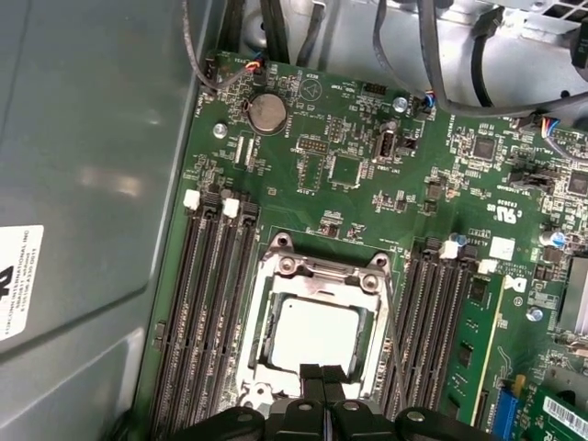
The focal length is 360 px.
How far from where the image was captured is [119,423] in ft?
0.65

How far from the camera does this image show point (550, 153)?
204mm

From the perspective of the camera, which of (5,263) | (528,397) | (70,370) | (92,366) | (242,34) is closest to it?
(5,263)

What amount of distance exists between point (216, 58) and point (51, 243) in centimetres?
13.9

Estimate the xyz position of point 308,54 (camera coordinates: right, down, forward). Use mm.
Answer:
(8, -101, 214)

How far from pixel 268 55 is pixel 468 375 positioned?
20.5 centimetres

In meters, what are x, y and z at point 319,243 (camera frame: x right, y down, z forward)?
(0.014, 0.010, 0.202)

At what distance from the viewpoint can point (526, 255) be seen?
8.04 inches

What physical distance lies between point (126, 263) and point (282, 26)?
0.16m

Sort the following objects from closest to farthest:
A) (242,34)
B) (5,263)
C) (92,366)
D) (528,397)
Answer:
1. (5,263)
2. (92,366)
3. (528,397)
4. (242,34)

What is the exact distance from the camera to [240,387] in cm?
20.1

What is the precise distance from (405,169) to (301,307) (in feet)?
0.31

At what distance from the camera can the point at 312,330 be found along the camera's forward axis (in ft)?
0.64

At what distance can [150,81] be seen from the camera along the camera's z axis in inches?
5.76

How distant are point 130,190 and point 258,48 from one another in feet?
0.40

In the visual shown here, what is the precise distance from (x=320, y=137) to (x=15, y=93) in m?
0.14

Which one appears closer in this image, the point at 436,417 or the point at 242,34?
the point at 436,417

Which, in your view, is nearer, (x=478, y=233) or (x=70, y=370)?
(x=70, y=370)

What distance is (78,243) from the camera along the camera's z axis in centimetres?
11.9

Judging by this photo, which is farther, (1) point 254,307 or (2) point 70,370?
(1) point 254,307

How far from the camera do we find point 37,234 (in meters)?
0.10

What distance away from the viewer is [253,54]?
0.22 meters

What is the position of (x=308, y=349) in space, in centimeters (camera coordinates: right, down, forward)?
(0.8, 6.7, 19.5)
